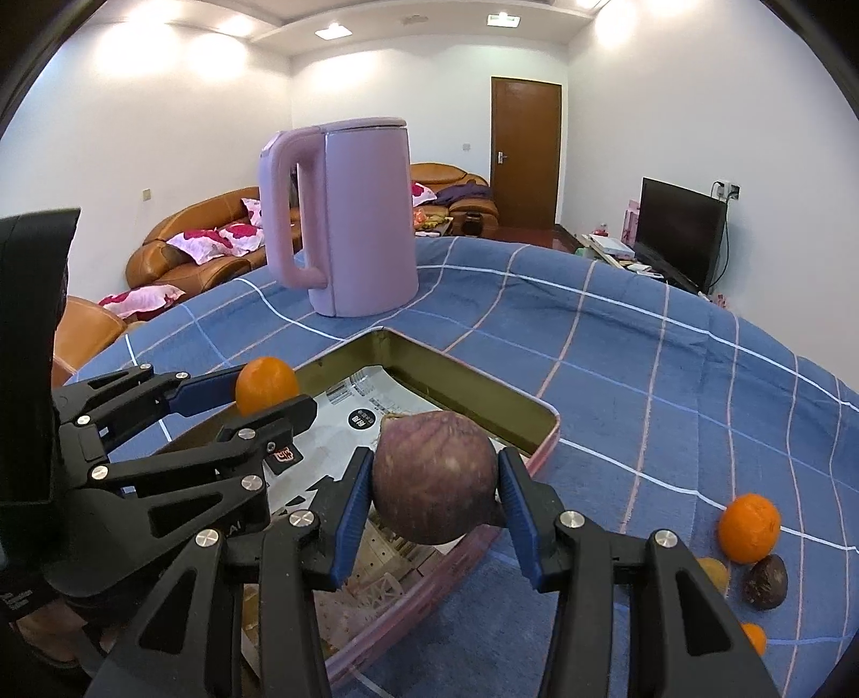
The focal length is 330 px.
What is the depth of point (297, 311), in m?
0.369
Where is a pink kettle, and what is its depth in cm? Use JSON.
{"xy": [359, 267], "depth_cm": 32.8}
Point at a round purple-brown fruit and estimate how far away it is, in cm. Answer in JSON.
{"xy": [434, 464], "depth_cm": 9.5}
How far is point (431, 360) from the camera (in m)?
0.221
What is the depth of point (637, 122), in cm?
153.8
